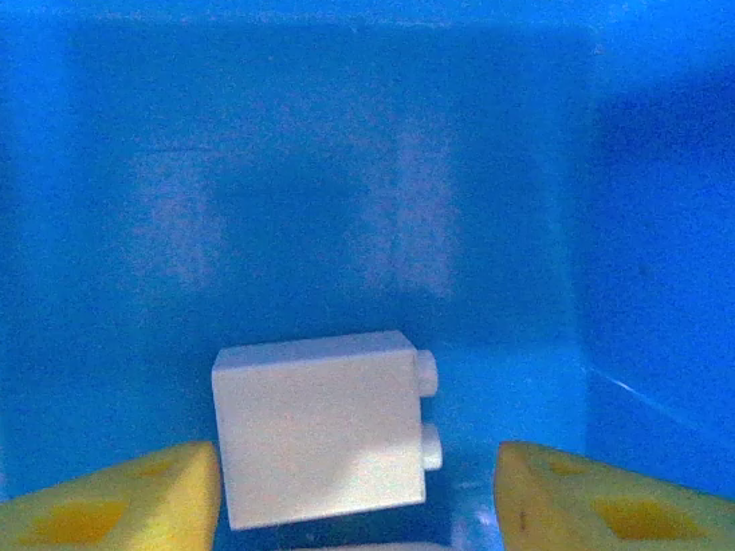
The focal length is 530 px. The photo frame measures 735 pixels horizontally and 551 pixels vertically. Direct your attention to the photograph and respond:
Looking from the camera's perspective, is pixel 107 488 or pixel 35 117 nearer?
pixel 107 488

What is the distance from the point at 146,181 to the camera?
0.337 feet

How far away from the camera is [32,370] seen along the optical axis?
104 millimetres

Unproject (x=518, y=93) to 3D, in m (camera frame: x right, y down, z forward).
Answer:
(0.032, -0.038, 0.111)

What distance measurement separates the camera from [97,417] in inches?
4.24

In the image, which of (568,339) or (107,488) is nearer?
(107,488)

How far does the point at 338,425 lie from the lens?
0.319 ft

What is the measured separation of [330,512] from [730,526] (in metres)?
0.063

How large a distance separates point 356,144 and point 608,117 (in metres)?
0.054

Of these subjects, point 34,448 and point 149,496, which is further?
point 34,448

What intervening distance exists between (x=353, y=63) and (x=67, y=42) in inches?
2.14

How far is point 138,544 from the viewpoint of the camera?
0.060 meters

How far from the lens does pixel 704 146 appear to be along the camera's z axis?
0.090 m

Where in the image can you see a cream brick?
(319, 444)

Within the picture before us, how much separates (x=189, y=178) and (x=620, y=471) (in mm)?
91

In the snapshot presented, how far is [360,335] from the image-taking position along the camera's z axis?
0.365 feet

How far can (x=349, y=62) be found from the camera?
0.105 meters

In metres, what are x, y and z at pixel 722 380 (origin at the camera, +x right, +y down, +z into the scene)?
(0.059, 0.017, 0.089)
